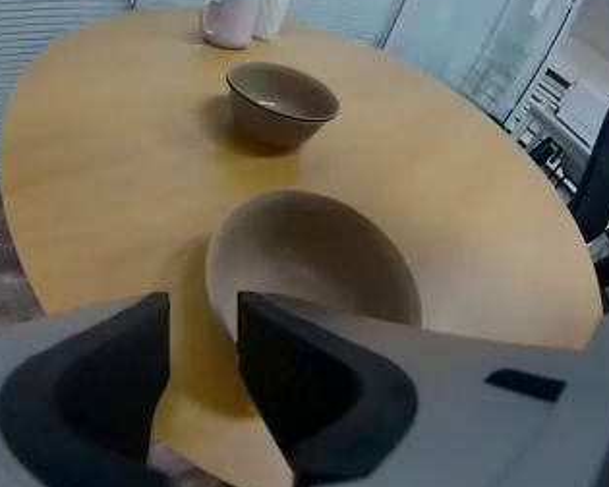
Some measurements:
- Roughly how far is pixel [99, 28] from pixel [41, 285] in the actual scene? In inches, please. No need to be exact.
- About 18 inches apart.
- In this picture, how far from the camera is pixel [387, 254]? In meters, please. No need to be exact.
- It's roughly 0.20 meters from the lens.
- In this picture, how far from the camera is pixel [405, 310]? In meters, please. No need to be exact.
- I'd say 0.19 meters.
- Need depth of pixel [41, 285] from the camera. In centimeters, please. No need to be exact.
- 12 centimeters, roughly.
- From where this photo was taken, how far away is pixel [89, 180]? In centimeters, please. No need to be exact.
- The depth is 17 centimeters.
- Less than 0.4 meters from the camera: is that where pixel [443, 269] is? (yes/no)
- yes
